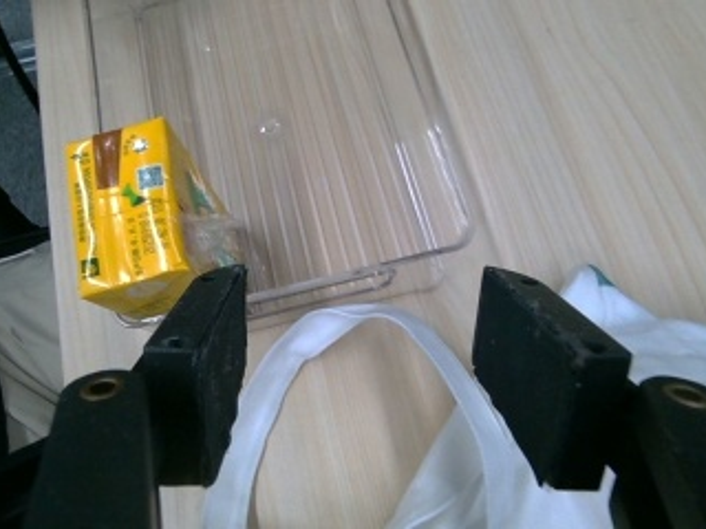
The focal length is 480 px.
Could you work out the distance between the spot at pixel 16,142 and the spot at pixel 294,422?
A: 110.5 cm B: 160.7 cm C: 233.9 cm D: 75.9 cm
A
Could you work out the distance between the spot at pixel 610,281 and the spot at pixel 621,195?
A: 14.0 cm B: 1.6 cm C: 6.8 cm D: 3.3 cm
C
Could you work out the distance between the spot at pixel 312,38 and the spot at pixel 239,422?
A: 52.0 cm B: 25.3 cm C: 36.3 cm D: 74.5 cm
B
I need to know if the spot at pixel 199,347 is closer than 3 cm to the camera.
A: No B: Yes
A
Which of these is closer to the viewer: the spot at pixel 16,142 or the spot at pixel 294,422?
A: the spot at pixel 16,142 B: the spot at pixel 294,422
B
